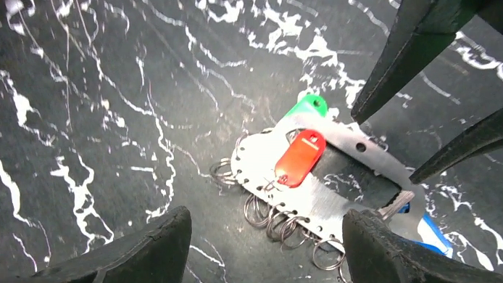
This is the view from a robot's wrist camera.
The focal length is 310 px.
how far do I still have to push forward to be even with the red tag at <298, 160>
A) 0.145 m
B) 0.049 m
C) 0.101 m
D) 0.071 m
D)
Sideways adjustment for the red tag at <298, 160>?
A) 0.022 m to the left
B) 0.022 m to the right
B)
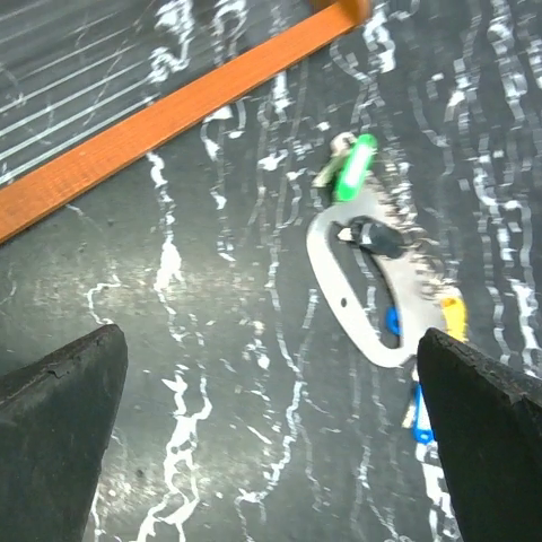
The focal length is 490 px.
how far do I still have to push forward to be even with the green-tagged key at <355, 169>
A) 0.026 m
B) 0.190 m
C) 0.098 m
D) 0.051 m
B)
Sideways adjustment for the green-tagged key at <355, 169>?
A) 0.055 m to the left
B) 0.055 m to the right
B)
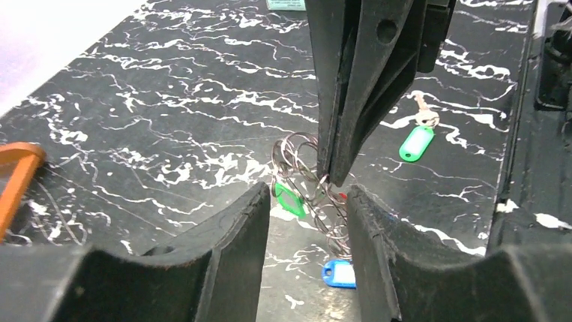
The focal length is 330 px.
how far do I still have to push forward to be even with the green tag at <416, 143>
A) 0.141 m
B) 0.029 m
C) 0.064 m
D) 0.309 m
A)
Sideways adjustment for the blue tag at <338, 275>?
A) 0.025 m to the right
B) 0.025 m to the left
A)
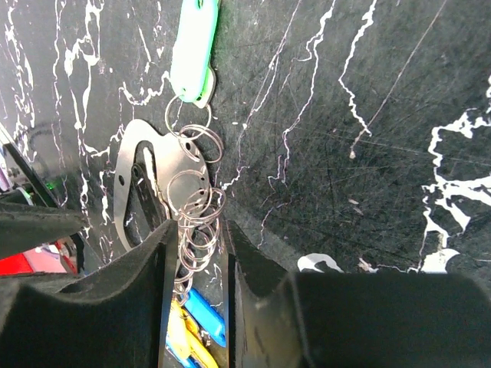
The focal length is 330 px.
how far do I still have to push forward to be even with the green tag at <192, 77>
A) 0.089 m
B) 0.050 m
B)
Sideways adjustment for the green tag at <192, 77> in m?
0.001 m to the left.
